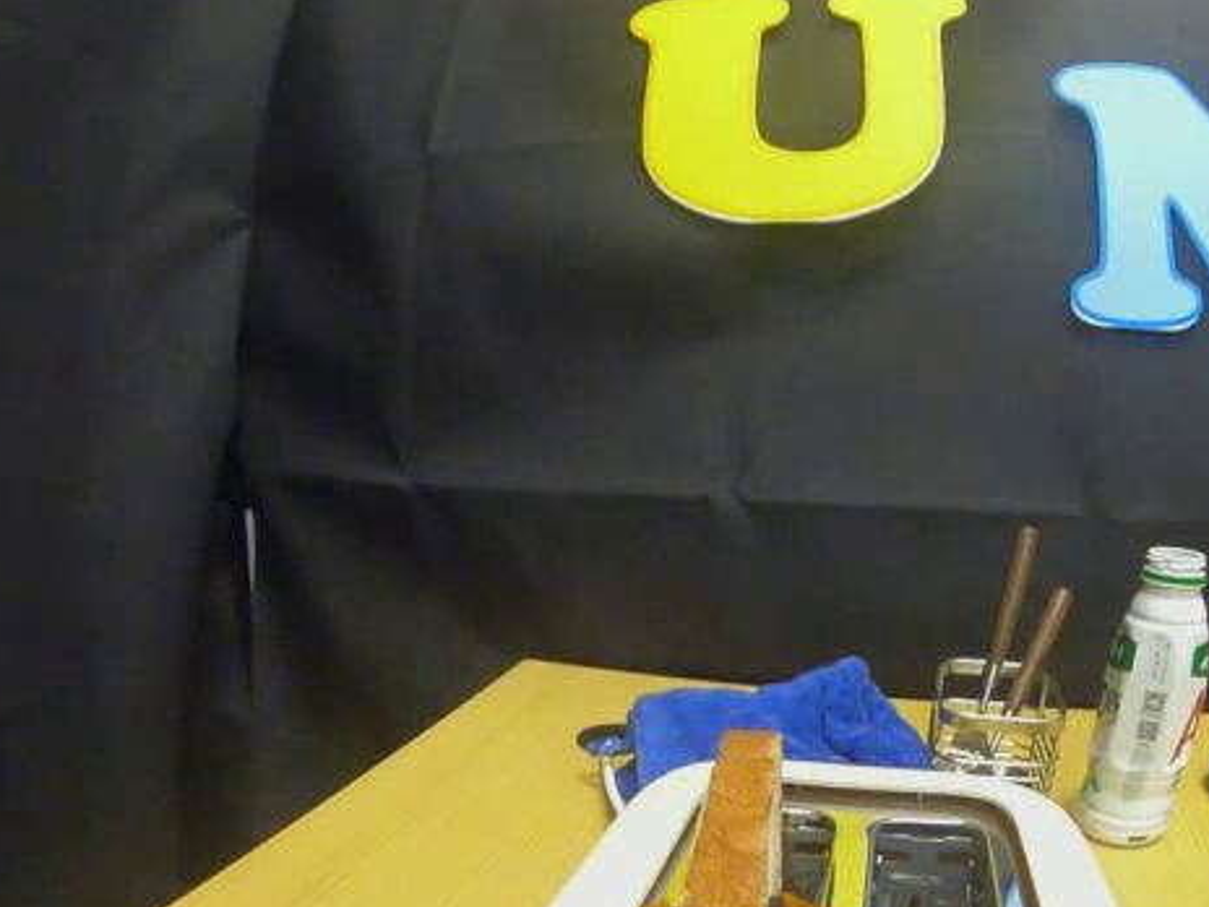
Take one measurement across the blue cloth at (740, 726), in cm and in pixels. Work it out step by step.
Real span ~ 16.0 cm
Opposite edges: (632, 737), (896, 712)
Span in pixels = sqrt((896 - 632)**2 + (737 - 712)**2) = 265 px
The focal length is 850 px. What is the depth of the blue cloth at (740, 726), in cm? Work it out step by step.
Distance from the camera = focal length * real span / span in pixels = 850 * 16.0 / 265 = 51.3 cm
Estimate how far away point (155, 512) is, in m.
0.700
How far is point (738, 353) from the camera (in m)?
0.689
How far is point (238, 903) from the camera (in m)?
0.367
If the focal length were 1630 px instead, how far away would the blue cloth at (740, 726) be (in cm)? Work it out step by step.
Distance from the camera = focal length * real span / span in pixels = 1630 * 16.0 / 265 = 98.4 cm
